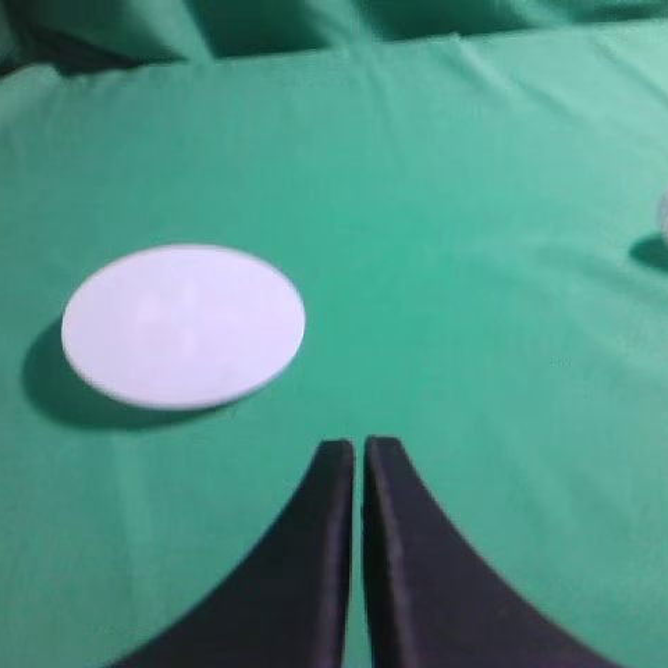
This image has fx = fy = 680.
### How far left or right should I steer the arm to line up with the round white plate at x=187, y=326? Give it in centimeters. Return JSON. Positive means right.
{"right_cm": -8.4}

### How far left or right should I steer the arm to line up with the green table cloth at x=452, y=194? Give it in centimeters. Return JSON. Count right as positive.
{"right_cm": 6.3}

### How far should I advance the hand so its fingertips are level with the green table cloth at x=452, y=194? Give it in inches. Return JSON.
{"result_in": 13.5}

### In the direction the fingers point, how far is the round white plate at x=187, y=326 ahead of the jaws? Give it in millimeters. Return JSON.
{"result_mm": 213}

